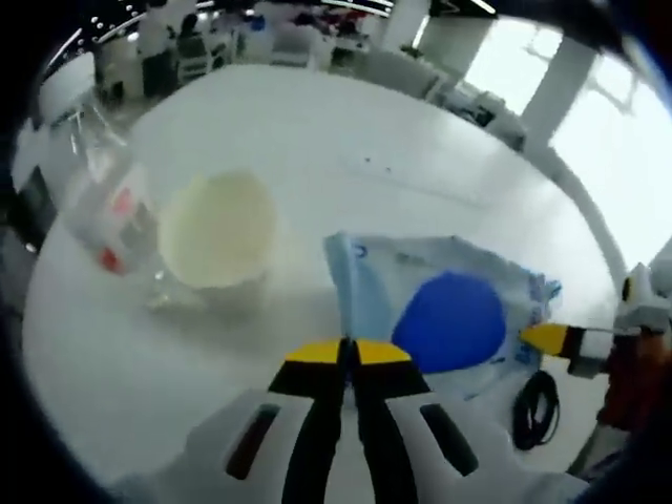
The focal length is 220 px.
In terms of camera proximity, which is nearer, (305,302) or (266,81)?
(305,302)

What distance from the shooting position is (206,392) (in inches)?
4.36

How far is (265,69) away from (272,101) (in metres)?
0.335

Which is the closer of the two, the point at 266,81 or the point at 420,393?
the point at 420,393

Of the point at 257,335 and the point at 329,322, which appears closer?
the point at 257,335

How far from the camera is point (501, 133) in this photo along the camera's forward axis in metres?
1.465

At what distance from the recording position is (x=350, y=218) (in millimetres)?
236

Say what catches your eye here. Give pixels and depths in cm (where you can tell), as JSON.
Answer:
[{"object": "white table", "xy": [347, 146], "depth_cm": 31.9}, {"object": "cream-coloured round bowl", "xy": [217, 228], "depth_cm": 9.8}, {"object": "black coiled cable", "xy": [536, 410]}]

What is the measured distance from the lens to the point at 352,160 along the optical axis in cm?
30.1

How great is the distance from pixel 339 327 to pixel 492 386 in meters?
0.170

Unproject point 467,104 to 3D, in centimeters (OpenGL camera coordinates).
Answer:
(151.8, 174.9, -202.7)

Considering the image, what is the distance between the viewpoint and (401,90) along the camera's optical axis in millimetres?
979

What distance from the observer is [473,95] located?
2.149 m

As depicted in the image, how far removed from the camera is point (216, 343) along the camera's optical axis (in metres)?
0.134

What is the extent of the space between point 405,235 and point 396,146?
0.686ft

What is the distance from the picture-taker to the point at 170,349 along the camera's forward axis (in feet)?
0.385

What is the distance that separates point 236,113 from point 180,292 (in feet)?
1.073

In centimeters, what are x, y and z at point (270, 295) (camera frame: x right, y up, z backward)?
(-5.9, -3.9, -16.8)
